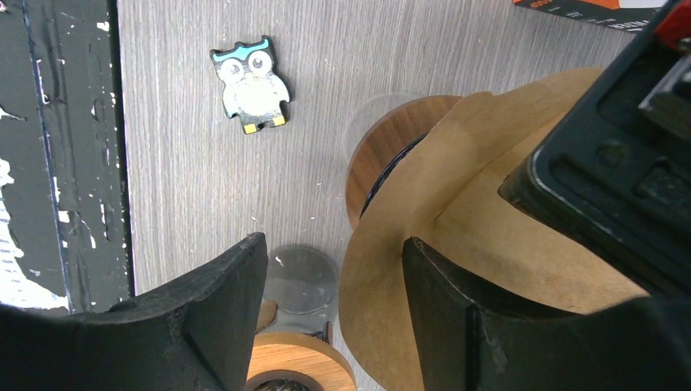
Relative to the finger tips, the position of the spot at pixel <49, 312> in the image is lower.
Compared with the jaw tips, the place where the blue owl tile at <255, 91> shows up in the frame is higher.
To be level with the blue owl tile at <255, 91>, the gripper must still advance 0.166 m.
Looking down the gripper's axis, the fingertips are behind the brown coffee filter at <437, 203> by 0.009 m.
